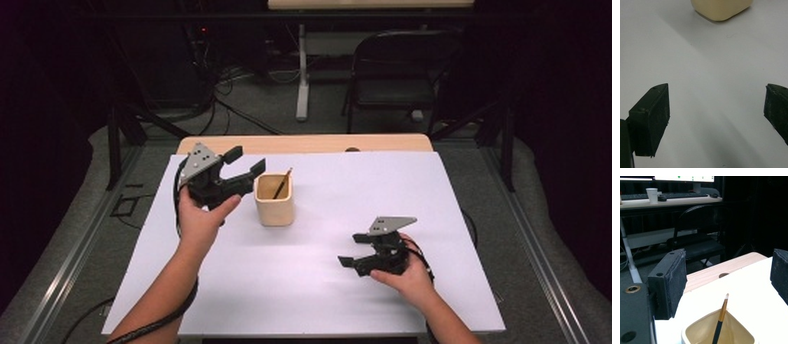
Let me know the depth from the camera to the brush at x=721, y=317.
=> approx. 22.7 cm
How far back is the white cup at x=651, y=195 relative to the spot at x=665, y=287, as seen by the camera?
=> approx. 107.1 cm
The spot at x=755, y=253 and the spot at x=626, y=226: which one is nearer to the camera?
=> the spot at x=755, y=253
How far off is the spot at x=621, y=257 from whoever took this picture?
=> approx. 198.8 cm
